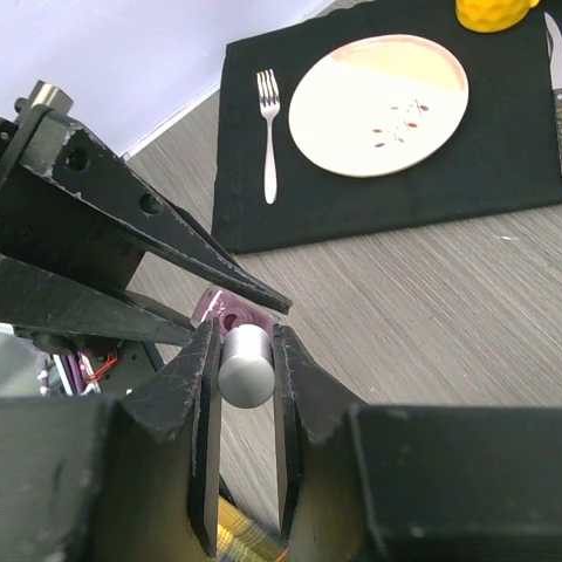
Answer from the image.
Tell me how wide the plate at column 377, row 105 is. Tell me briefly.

Something like 209 mm.

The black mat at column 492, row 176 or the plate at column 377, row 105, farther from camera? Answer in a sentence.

The plate is further.

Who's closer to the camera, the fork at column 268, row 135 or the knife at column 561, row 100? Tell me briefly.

Going with the knife.

